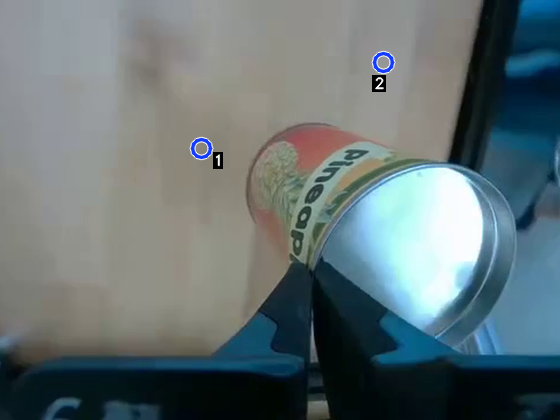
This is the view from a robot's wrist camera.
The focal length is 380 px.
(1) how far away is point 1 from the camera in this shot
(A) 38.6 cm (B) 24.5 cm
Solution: (B) 24.5 cm
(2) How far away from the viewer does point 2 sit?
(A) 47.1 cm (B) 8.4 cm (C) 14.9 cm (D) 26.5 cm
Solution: (D) 26.5 cm
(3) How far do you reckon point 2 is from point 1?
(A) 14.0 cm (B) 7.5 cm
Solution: (A) 14.0 cm
